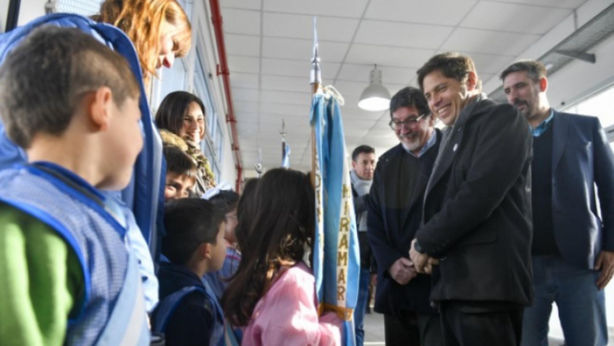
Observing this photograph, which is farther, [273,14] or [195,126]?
[273,14]

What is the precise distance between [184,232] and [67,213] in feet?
2.27

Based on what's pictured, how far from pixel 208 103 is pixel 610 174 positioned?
4.06 m

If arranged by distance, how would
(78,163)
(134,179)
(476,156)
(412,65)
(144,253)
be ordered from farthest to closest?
(412,65) > (476,156) > (134,179) > (144,253) > (78,163)

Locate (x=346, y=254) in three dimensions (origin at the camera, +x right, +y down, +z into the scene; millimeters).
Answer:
(94, 195, 1084)

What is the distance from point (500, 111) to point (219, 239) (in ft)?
3.11

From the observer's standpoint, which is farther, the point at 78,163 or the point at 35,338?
the point at 78,163

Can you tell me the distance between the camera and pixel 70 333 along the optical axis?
0.51m

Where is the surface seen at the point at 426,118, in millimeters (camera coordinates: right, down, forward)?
(541, -248, 2055)

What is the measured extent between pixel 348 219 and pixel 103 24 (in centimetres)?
66

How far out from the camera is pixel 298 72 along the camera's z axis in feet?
17.5

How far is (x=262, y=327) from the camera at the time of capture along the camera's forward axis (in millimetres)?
976

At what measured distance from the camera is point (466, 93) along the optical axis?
5.47 ft

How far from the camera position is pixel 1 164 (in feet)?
2.10

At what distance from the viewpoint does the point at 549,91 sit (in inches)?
191

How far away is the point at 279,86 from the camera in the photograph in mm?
5797

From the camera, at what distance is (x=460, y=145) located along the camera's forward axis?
1.48 meters

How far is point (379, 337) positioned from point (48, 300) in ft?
11.3

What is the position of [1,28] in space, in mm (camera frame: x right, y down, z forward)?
(-690, -326, 1027)

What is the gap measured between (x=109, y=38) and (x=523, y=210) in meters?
1.21

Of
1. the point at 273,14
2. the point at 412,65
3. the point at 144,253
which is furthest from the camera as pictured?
the point at 412,65

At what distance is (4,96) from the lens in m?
0.56

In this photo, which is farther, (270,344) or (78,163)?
(270,344)
